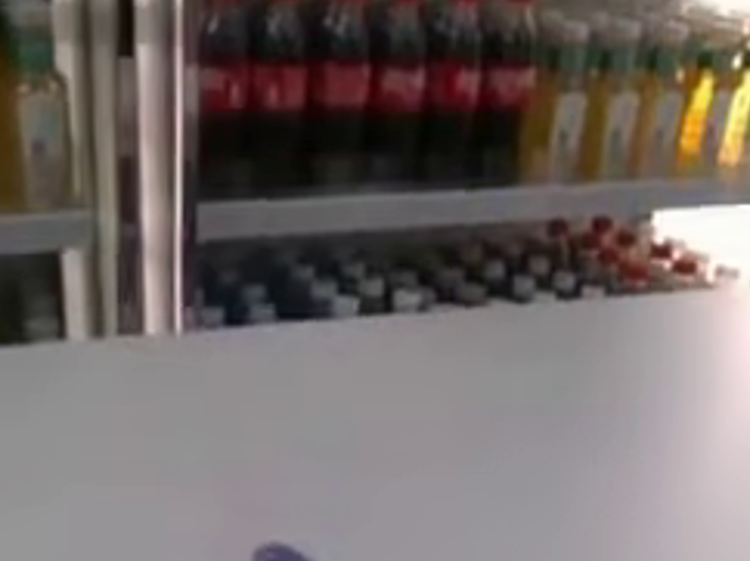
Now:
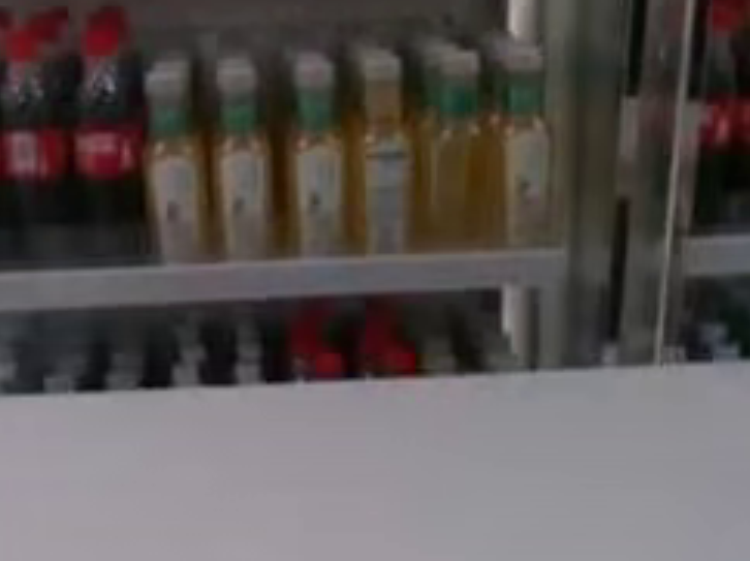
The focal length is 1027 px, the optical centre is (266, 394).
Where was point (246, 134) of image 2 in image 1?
out of view
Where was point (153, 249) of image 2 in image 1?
out of view
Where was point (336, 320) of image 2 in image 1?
out of view
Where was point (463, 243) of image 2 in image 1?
out of view
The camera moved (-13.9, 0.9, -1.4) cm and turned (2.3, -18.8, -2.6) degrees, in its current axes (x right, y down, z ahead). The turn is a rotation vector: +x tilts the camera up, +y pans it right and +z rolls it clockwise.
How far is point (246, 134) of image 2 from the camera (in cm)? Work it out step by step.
In image 1: out of view, so can't triangulate
Depth by eye ≈ 103.7 cm
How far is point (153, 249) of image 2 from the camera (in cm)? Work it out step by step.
In image 1: out of view, so can't triangulate
Depth by eye ≈ 108.2 cm
